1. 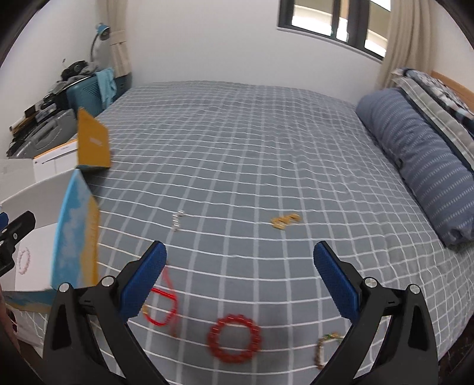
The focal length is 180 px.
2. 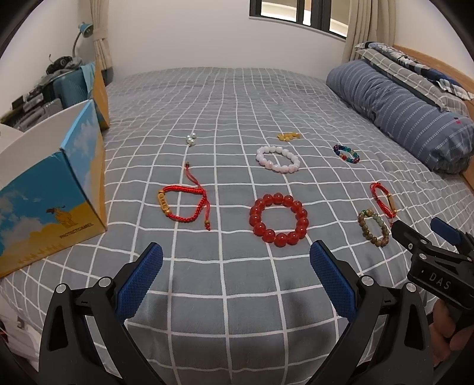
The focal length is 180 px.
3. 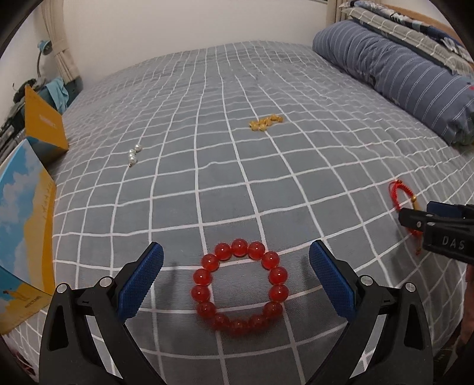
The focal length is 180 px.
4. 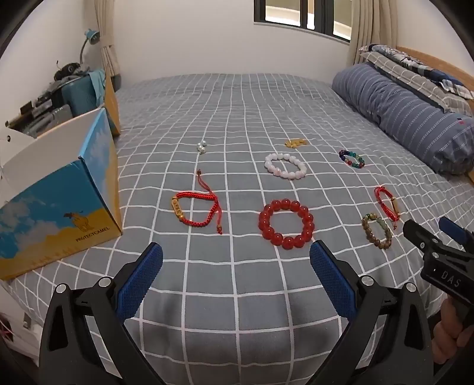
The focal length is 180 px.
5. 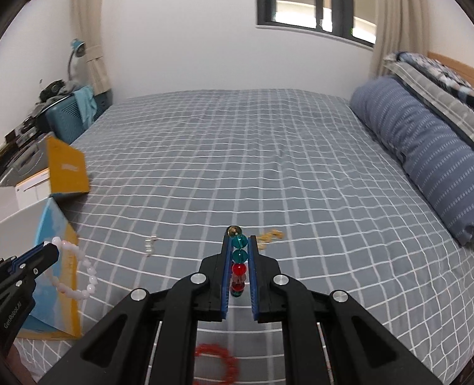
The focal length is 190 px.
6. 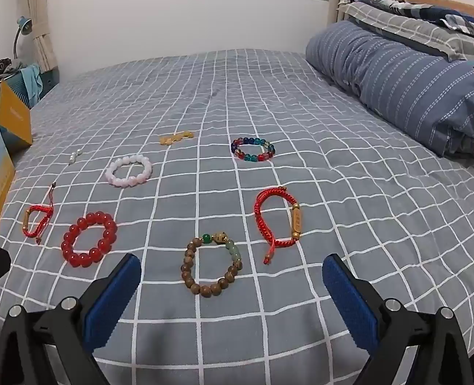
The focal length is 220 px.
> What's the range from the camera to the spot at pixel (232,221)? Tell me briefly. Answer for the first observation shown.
The depth of the spot at pixel (232,221) is 333 mm.
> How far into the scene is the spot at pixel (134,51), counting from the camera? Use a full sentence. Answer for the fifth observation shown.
From the lens, the spot at pixel (134,51) is about 811 mm away.
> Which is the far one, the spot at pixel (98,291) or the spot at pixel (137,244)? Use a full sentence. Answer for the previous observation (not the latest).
Of the spot at pixel (98,291) and the spot at pixel (137,244), the one sitting further away is the spot at pixel (137,244).
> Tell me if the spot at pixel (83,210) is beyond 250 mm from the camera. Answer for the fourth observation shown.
no
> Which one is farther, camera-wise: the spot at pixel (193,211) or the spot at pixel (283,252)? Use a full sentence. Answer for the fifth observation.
Ranking the spot at pixel (193,211) and the spot at pixel (283,252) by depth, the farther comes out as the spot at pixel (193,211).
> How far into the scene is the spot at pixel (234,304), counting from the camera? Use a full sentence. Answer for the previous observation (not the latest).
The spot at pixel (234,304) appears at a camera distance of 232 mm.
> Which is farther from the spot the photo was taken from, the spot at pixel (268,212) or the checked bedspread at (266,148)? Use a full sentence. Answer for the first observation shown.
Seen from the camera, of the spot at pixel (268,212) and the checked bedspread at (266,148) the further one is the checked bedspread at (266,148).
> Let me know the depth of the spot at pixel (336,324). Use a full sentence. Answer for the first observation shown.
The estimated depth of the spot at pixel (336,324) from the camera is 198 mm.
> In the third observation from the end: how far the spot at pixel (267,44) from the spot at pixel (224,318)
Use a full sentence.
The straight-line distance between the spot at pixel (267,44) and the spot at pixel (224,318) is 1325 mm.
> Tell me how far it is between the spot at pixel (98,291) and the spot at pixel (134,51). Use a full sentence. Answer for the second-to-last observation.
Measured in 3D, the distance from the spot at pixel (98,291) to the spot at pixel (134,51) is 1248 mm.
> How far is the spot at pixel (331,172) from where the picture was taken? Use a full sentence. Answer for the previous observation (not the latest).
Looking through the camera, the spot at pixel (331,172) is about 483 mm away.
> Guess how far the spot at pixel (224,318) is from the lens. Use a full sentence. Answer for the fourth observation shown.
The spot at pixel (224,318) is at a depth of 135 mm.
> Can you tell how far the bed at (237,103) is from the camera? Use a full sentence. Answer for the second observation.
From where the picture was taken, the bed at (237,103) is about 562 mm away.
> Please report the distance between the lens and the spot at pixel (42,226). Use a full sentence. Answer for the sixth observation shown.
From the lens, the spot at pixel (42,226) is about 212 mm away.
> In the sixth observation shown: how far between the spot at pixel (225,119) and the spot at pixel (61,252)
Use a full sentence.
From the spot at pixel (225,119) to the spot at pixel (61,252) it is 376 mm.
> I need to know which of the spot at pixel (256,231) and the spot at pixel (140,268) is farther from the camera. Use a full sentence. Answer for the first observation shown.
Between the spot at pixel (256,231) and the spot at pixel (140,268), the greater distance from the camera belongs to the spot at pixel (256,231).
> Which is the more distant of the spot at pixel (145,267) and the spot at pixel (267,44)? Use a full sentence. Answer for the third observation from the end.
Between the spot at pixel (145,267) and the spot at pixel (267,44), the one lying at greater depth is the spot at pixel (267,44).
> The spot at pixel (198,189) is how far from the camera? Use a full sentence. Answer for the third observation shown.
Relative to the camera, the spot at pixel (198,189) sits at a depth of 179 mm.
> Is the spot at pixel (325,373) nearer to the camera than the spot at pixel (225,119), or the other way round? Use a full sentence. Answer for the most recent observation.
In the comparison between the spot at pixel (225,119) and the spot at pixel (325,373), the closer to the camera is the spot at pixel (325,373).
